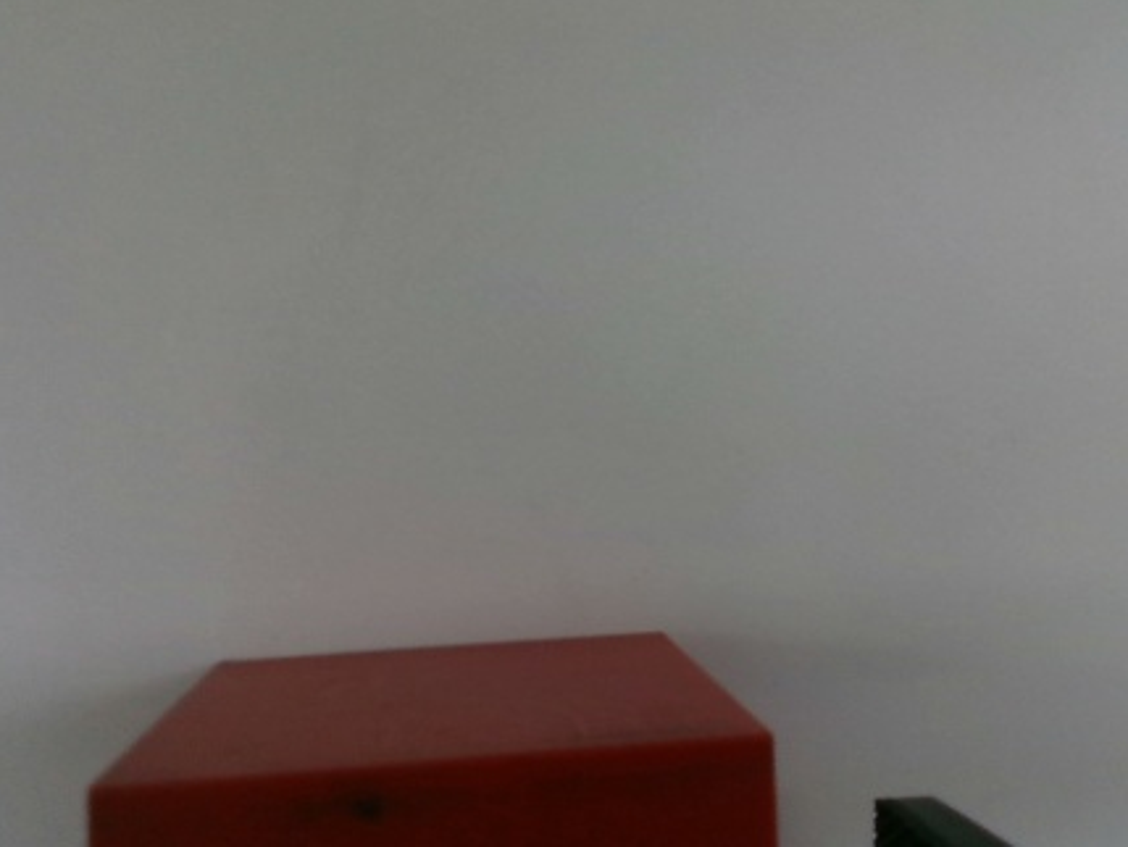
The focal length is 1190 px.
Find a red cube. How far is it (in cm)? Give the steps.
Location: (540, 743)
Opposite edges: (140, 740), (771, 740)
Size in pixels = 771 - 140 = 631 px
True size ≈ 6.0 cm
Distance = focal length · true size / size in pixels = 1190 · 6.0 / 631 = 11.3 cm
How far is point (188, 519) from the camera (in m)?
0.14
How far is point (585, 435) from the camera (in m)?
0.13
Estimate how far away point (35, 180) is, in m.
0.13
